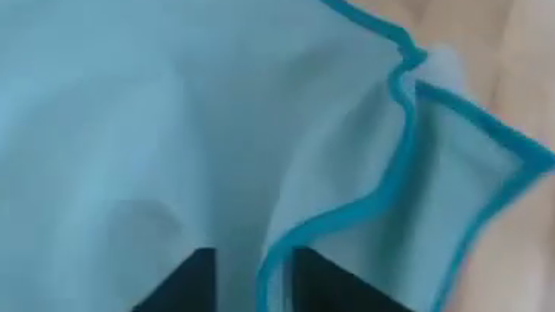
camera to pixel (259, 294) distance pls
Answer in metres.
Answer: The camera is 0.18 m from pixel (259, 294).
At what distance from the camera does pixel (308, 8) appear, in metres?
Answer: The depth is 0.23 m.
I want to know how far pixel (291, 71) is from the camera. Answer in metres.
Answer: The camera is 0.22 m from pixel (291, 71).
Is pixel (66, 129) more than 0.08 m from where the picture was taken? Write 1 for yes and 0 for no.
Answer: 1
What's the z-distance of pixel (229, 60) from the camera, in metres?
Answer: That's 0.21 m.
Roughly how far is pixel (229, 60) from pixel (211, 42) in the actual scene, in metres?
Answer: I get 0.01 m.
